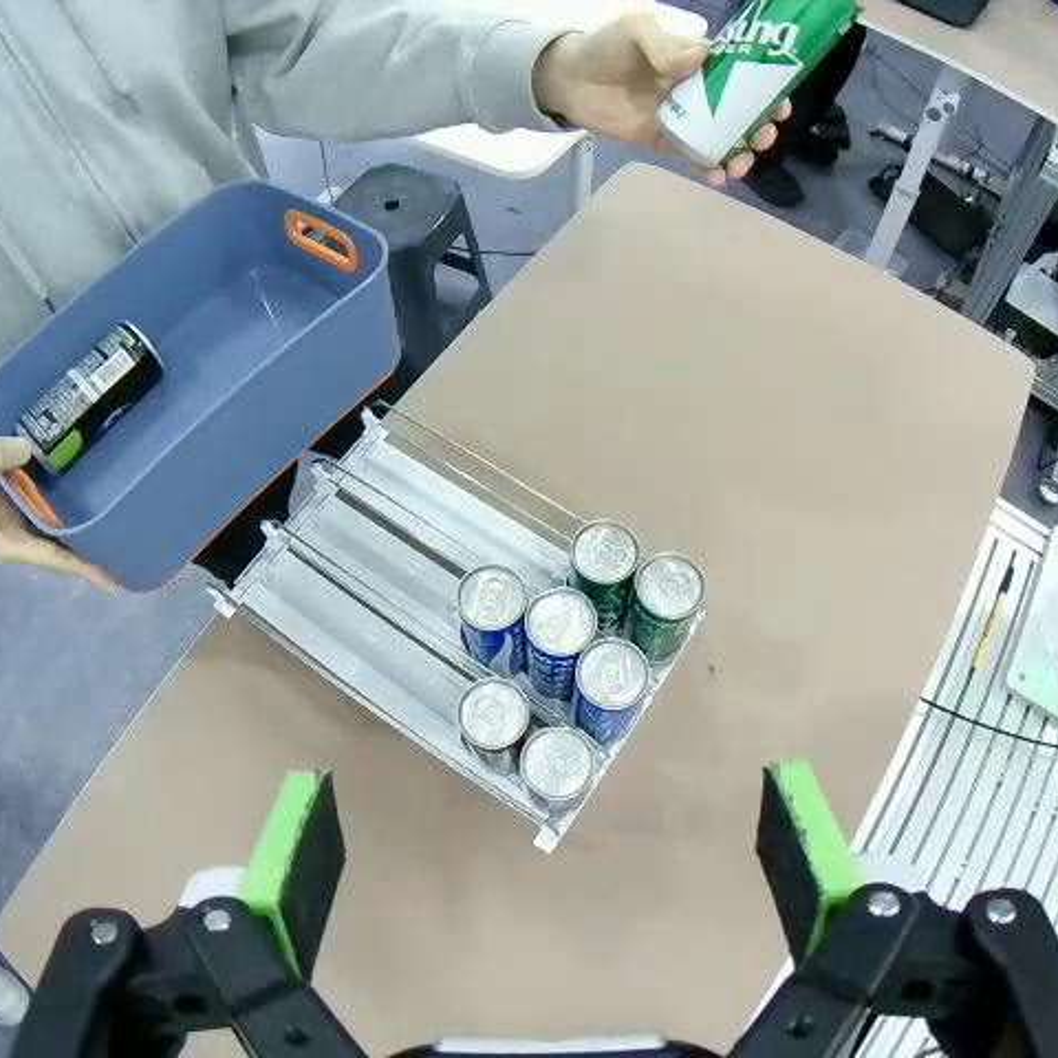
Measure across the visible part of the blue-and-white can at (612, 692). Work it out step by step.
Real span ≈ 4.7 cm
Endpoints: (576, 690), (644, 695)
Span in the image = √((644 - 576)² + (695 - 690)²) = 68 px
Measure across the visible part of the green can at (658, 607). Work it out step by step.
Real span ≈ 4.8 cm
Endpoints: (632, 604), (697, 613)
Span in the image = √((697 - 632)² + (613 - 604)²) = 66 px
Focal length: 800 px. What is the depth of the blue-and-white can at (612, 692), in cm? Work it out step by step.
Depth = focal length × real span / span in the image = 800 × 4.7 / 68 = 55.3 cm
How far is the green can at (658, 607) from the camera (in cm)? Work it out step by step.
Depth = focal length × real span / span in the image = 800 × 4.8 / 66 = 58.2 cm
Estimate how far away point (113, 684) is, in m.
1.556
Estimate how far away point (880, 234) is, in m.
1.774
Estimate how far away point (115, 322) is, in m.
0.558
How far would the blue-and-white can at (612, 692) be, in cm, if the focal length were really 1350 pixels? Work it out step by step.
Depth = focal length × real span / span in the image = 1350 × 4.7 / 68 = 93.3 cm
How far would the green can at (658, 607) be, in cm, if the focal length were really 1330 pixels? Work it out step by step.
Depth = focal length × real span / span in the image = 1330 × 4.8 / 66 = 96.7 cm
